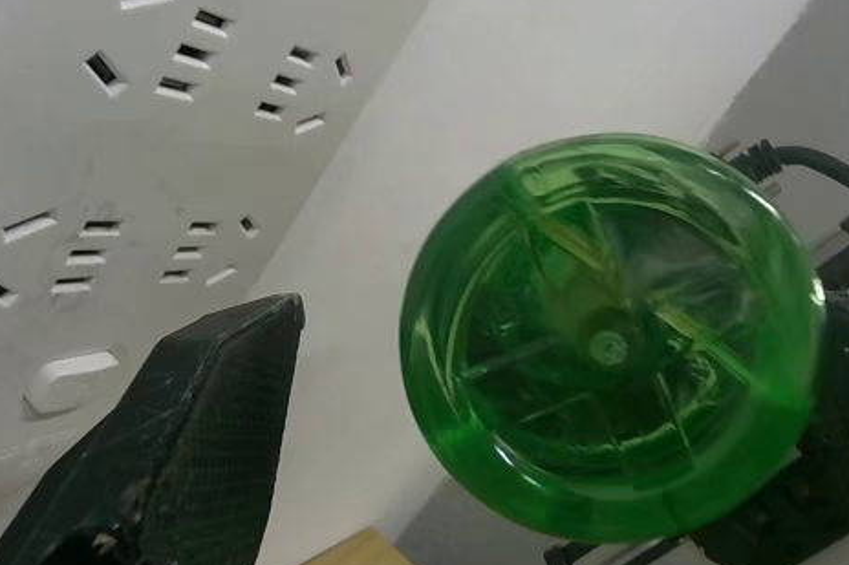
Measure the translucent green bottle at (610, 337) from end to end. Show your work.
Real size ≈ 5.4 cm
Endpoints: (401, 337), (818, 337)
Size in pixels = 818 − 401 = 417 px
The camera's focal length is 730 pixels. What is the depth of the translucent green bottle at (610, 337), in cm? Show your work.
Distance from the camera = focal length × real size ÷ size in pixels = 730 × 5.4 ÷ 417 = 9.5 cm
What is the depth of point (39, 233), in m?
0.12
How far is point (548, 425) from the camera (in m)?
0.10
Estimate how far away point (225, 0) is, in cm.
11.9
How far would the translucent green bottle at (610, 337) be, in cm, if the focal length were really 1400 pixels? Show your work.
Distance from the camera = focal length × real size ÷ size in pixels = 1400 × 5.4 ÷ 417 = 18.1 cm
